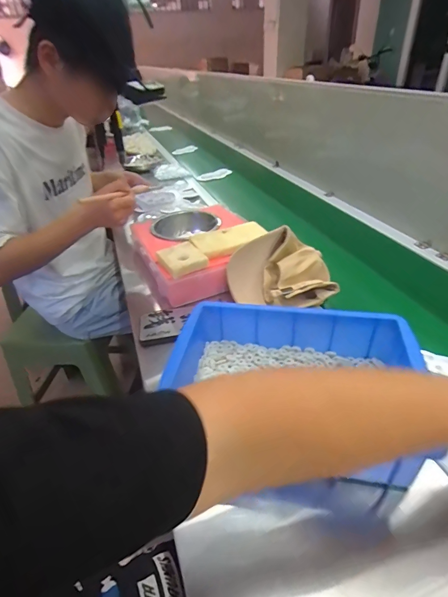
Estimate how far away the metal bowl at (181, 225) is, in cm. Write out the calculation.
Edges: (150, 231), (219, 219)
Real size ≈ 17.1 cm
Apparent size = √((219 - 150)² + (231 - 219)²) = 70 px
Focal length ≈ 340 px
Distance = focal length × real size / apparent size = 340 × 17.1 / 70 = 83.1 cm
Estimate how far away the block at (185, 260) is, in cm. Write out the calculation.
Edges: (162, 266), (202, 252)
Real size ≈ 8.1 cm
Apparent size = √((202 - 162)² + (266 - 252)²) = 42 px
Distance = focal length × real size / apparent size = 340 × 8.1 / 42 = 65.6 cm
